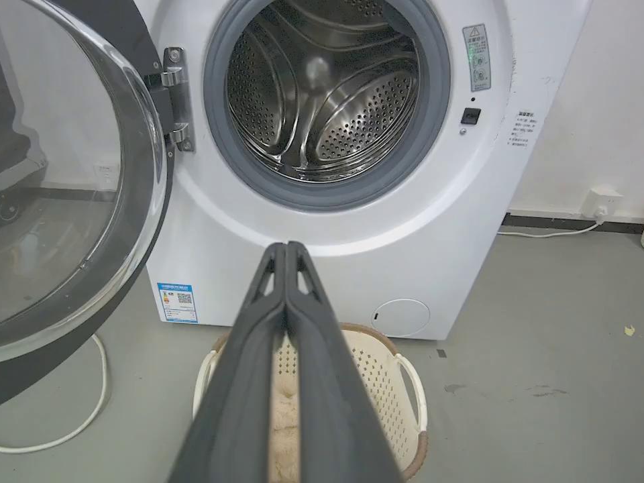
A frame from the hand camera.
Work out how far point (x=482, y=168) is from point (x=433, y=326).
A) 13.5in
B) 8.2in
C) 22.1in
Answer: A)
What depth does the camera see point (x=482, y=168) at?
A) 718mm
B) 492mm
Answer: B)
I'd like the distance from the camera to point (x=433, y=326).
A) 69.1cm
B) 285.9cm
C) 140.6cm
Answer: A)
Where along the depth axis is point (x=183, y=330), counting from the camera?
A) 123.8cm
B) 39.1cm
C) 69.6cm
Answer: C)
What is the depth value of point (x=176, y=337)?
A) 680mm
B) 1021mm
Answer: A)
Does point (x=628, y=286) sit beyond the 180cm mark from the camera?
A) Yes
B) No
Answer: B)
